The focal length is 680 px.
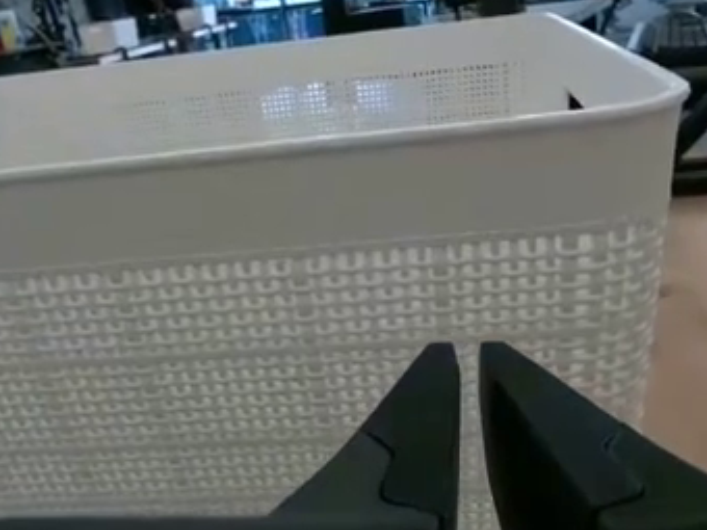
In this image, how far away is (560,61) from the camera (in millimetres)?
296

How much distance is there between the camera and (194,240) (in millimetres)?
141

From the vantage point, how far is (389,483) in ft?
0.207

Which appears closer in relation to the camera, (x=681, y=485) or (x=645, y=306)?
(x=681, y=485)

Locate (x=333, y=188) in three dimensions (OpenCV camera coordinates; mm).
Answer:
(-4, -15, 131)

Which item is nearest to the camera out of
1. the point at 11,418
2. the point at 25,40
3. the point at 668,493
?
the point at 668,493

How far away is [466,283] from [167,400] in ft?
0.252

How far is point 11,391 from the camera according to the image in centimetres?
16.8

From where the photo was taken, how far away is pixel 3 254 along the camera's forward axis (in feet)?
0.487

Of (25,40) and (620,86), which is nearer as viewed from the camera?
(620,86)

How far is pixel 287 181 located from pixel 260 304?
0.097ft

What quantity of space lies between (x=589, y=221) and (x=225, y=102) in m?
0.325

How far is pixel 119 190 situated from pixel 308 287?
43 millimetres

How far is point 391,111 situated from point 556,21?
0.116 metres

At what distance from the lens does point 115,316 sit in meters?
0.153

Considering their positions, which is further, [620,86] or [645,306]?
[620,86]

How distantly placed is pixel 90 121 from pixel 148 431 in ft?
1.033

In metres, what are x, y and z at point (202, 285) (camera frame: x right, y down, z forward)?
(-0.032, 0.004, 0.146)

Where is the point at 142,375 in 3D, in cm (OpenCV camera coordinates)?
(-4.9, 2.5, 16.0)

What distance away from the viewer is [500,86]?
38.2cm

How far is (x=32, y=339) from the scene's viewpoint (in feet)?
0.522

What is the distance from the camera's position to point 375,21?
1.208m

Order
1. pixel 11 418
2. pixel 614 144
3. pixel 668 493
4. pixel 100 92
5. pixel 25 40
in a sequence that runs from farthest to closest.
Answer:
pixel 25 40 → pixel 100 92 → pixel 11 418 → pixel 614 144 → pixel 668 493
